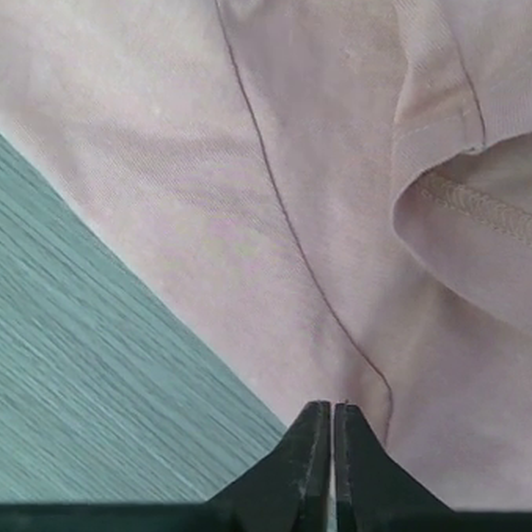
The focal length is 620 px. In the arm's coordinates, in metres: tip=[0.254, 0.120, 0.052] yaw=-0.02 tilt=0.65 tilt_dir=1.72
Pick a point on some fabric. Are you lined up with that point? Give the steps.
Fabric: pixel (515, 209)
Spot straight below the gripper: (342, 387)
Error right in the picture ~ 0.044 m
Error up in the picture ~ 0.049 m
Picture right, in the arm's axes = (cos(yaw), sin(yaw)) = (cos(-0.02), sin(-0.02)) = (1.000, -0.020)
Picture up, in the arm's axes = (-sin(yaw), cos(yaw)) = (0.020, 1.000)
Move = error right * picture right + error up * picture up = 0.044 * (1.000, -0.020) + 0.049 * (0.020, 1.000) = (0.045, 0.048) m
Goal = tip + move = (0.254, 0.120) + (0.045, 0.048) = (0.299, 0.168) m
Distance to move = sqrt(0.045**2 + 0.048**2) = 0.066 m
Lined up (within 0.02 m)? 0.066 >= 0.02, so no
